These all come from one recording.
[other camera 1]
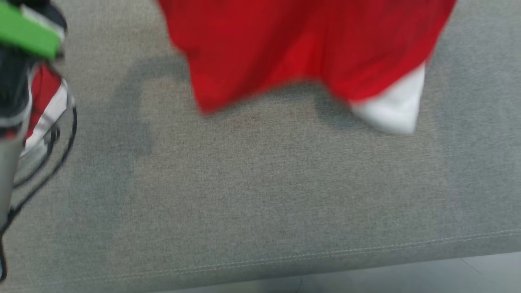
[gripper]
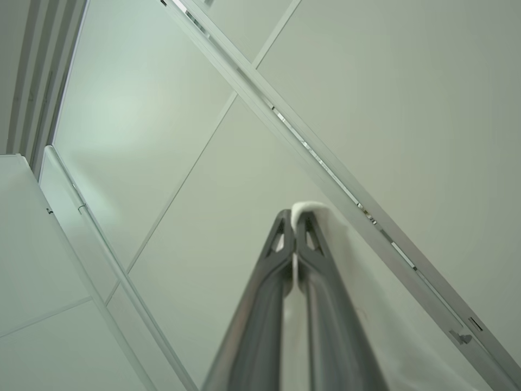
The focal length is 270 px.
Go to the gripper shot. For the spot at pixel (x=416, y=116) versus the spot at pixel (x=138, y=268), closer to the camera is the spot at pixel (x=416, y=116).
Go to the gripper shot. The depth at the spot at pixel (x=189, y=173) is 77.1 centimetres.
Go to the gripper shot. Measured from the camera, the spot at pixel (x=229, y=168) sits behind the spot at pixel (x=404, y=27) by 24.8 centimetres.
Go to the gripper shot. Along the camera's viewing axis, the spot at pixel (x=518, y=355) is 47.3 centimetres out.
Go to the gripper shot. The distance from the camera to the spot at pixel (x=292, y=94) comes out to 58.4 centimetres.
